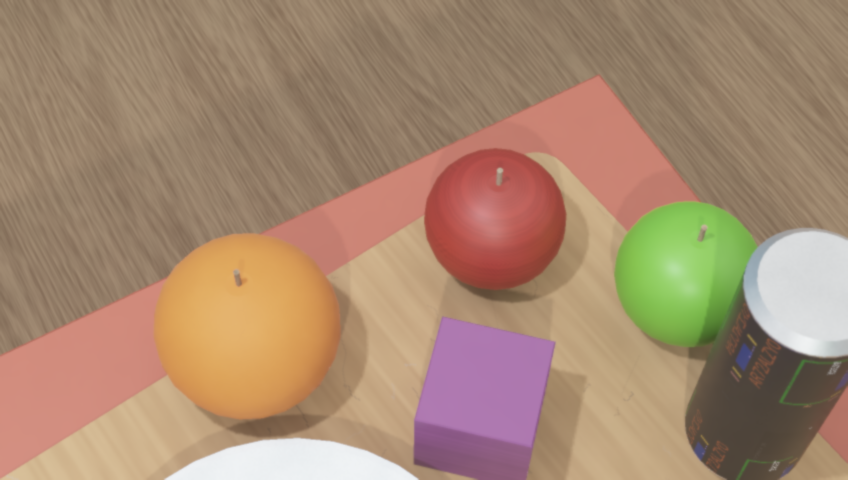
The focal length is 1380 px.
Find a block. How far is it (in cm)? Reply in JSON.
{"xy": [481, 401], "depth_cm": 56.5}
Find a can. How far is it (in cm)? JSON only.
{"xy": [774, 359], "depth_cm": 50.1}
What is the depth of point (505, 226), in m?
0.602
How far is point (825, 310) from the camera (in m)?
0.492
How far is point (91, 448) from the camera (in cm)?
60.5
